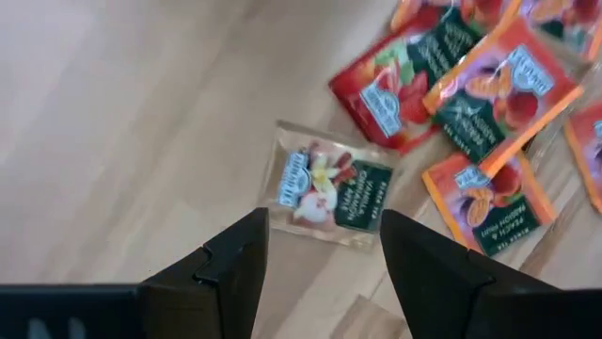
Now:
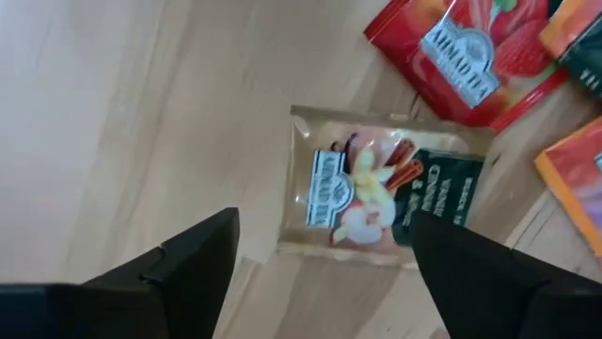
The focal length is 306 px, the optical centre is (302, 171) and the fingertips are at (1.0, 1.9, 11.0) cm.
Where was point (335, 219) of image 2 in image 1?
[296, 201]
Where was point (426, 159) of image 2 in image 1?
[359, 166]
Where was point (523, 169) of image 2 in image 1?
[416, 181]
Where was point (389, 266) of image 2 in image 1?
[329, 241]
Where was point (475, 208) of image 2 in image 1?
[387, 203]
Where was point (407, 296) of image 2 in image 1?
[339, 266]
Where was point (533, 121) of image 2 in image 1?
[422, 151]
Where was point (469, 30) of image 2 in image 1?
[386, 92]
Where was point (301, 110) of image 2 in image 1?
[284, 124]
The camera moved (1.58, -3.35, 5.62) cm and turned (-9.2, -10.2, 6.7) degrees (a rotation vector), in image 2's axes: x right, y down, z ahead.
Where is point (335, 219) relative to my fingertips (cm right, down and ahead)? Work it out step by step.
In image 1: (296, 201)
Lens distortion: small
Corrected for the turn = (296, 201) rotated by (9.2, 10.2, -6.7) degrees = (352, 149)
Parallax in y = 149 - 219 = -70 px
Pixels from centre = 149 - 171 = -22 px
Depth = (focal length × move down - pixels from centre × move ahead) / parallax = (306 × (-3.35) - (-22) × 5.62) / (-70) = (-1025.1 - (-123.64)) / (-70) = -901.46 / (-70) = 12.9 cm
Right of the camera = (x - centre x) × depth / focal length = (335 - 302) × 12.9 / 306 = 1.4 cm
Down from the camera = (y - centre y) × depth / focal length = (219 - 171) × 12.9 / 306 = 2.0 cm
Offset = (right, down, depth) - fingertips = (1.4, 2.0, 12.9) - (1.0, 1.9, 11.0) = (0.4, 0.1, 1.9) cm
Between the fingers? no
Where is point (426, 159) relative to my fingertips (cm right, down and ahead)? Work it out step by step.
In image 1: (359, 166)
Lens distortion: small
Corrected for the turn = (359, 166) rotated by (9.2, 10.2, -6.7) degrees = (415, 104)
Parallax in y = 104 - 159 = -55 px
Pixels from centre = 104 - 171 = -67 px
Depth = (focal length × move down - pixels from centre × move ahead) / parallax = (306 × (-3.35) - (-67) × 5.62) / (-55) = (-1025.1 - (-376.54)) / (-55) = -648.56 / (-55) = 11.8 cm
Right of the camera = (x - centre x) × depth / focal length = (426 - 302) × 11.8 / 306 = 4.8 cm
Down from the camera = (y - centre y) × depth / focal length = (159 - 171) × 11.8 / 306 = -0.5 cm
Offset = (right, down, depth) - fingertips = (4.8, -0.5, 11.8) - (1.0, 1.9, 11.0) = (3.8, -2.4, 0.8) cm
Between the fingers? no
